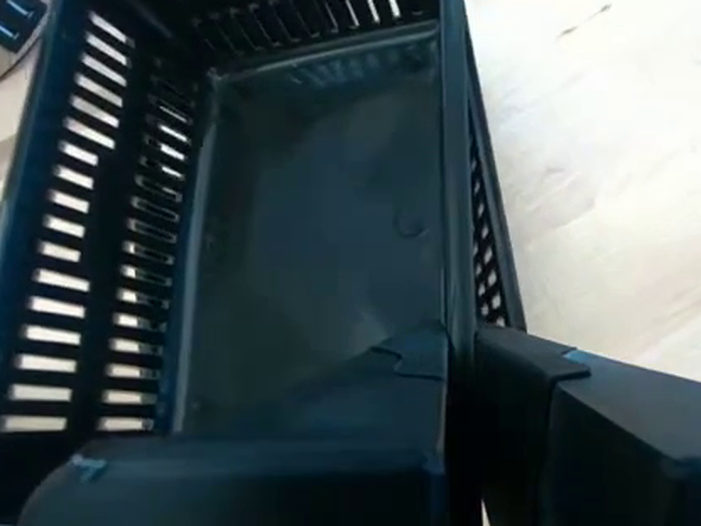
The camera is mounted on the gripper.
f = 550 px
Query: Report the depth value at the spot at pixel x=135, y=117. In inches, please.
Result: approximately 7.3 inches
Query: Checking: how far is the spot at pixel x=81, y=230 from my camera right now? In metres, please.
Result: approximately 0.164 metres
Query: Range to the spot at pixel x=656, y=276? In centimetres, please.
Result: approximately 18.8 centimetres
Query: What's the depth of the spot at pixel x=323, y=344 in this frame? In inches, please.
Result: approximately 6.8 inches
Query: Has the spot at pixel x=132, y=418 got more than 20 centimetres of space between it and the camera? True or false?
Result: false
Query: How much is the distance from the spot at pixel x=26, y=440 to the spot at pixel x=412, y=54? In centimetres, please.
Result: approximately 16.5 centimetres
